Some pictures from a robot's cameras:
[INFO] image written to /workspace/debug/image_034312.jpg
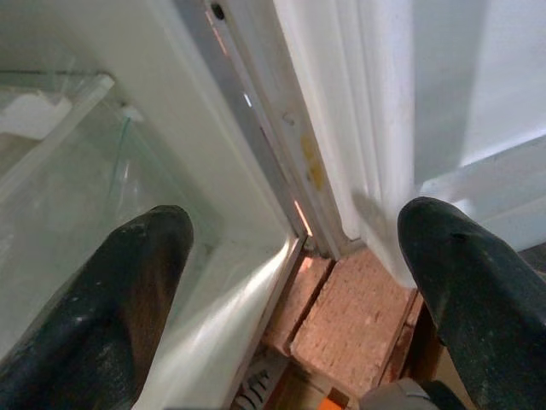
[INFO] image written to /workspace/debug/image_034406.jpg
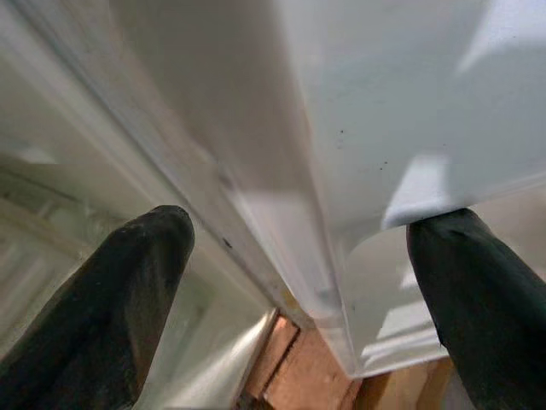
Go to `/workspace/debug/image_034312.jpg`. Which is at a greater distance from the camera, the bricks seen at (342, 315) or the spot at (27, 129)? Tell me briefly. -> The bricks seen at (342, 315) is farther.
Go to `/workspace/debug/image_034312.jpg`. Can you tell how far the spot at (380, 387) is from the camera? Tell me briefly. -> It's about 11.8 inches away.
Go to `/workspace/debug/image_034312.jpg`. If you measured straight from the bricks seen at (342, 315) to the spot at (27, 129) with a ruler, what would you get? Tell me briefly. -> Close to 12.5 inches.
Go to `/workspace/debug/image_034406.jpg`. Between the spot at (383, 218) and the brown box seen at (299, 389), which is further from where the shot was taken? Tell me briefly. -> I'd go with the brown box seen at (299, 389).
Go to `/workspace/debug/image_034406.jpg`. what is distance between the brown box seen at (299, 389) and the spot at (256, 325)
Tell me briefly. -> Somewhere around 4.1 inches.
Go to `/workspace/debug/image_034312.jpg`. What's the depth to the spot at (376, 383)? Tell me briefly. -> Its depth is about 12.7 inches.
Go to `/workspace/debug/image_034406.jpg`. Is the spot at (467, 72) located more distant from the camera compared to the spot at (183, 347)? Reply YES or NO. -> NO.
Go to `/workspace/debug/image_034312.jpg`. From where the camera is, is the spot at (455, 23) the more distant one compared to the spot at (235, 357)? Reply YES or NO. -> NO.
